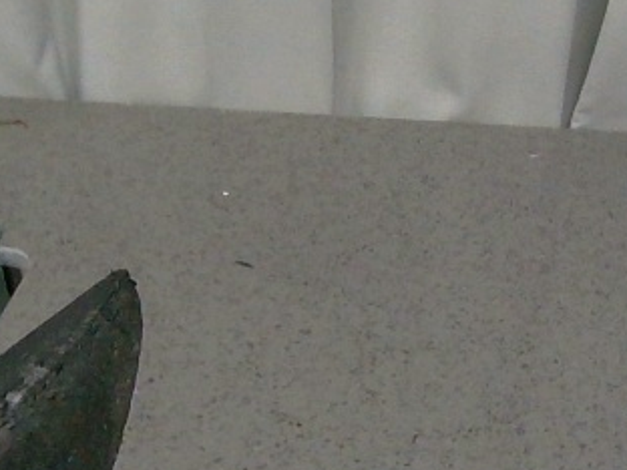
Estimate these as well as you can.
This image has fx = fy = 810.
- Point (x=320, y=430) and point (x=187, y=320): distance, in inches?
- I get 4.4 in.
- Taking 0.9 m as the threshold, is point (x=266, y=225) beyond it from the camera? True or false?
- false
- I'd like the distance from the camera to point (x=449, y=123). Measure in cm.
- It's about 65.4 cm away.
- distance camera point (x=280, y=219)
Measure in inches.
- Close to 22.1 in.
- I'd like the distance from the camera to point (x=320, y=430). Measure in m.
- Its depth is about 0.425 m.
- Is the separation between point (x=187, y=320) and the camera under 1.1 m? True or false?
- true
